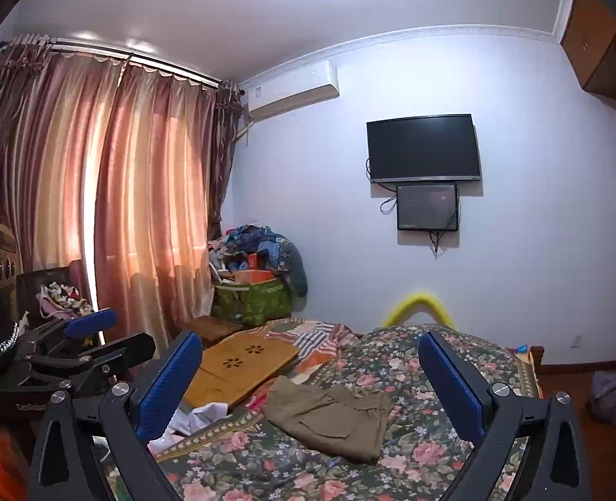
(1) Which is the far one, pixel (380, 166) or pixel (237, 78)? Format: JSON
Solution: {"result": "pixel (237, 78)"}
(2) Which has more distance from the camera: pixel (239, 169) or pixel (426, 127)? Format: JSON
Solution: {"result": "pixel (239, 169)"}
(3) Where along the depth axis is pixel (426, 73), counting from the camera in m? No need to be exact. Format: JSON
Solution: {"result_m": 1.4}
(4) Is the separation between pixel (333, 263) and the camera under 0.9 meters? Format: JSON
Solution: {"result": false}
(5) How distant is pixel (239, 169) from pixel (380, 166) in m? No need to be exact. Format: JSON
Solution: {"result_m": 1.4}
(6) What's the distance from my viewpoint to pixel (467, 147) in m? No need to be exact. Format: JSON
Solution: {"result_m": 1.3}
